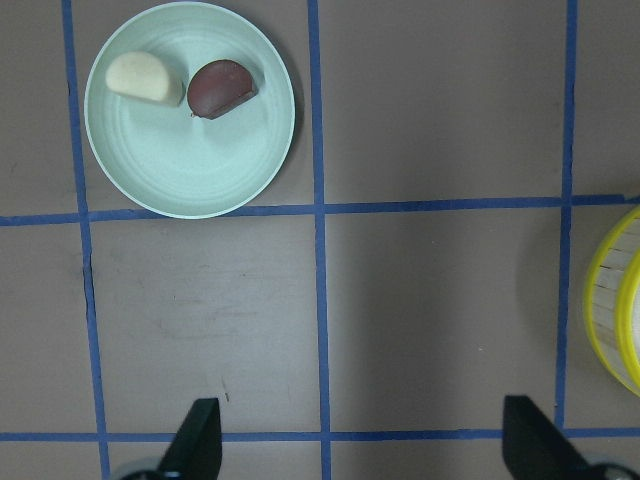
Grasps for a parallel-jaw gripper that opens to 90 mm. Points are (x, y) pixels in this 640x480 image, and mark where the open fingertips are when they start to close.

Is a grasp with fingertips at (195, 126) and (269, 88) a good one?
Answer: Yes

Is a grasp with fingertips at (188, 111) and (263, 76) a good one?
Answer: Yes

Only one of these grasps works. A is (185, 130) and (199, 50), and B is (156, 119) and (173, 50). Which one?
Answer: B

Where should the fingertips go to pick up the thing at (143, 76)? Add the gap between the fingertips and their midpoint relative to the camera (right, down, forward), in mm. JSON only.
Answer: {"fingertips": [[147, 115], [157, 48]], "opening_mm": 64, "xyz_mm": [-166, -151, 445]}

